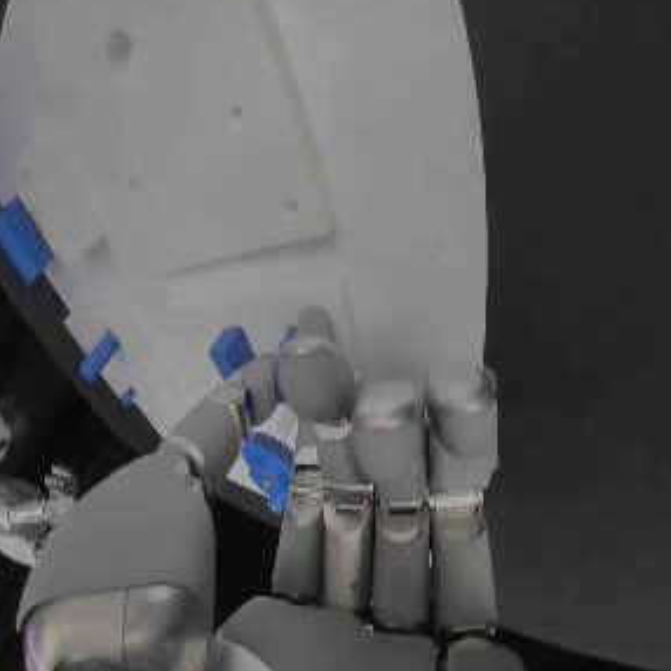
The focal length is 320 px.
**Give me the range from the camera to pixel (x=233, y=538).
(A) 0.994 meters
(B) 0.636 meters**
(B)

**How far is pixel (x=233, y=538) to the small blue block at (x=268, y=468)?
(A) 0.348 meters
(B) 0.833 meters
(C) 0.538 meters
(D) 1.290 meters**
(C)

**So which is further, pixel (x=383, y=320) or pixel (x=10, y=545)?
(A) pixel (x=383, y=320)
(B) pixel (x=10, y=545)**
(B)

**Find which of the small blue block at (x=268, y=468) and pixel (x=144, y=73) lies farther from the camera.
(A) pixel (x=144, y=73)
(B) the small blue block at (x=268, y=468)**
(B)

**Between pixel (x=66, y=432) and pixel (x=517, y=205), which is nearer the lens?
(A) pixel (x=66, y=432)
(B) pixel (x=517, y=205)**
(B)

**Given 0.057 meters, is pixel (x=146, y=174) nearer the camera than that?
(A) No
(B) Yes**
(A)

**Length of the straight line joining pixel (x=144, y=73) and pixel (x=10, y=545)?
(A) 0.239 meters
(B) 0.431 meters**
(B)

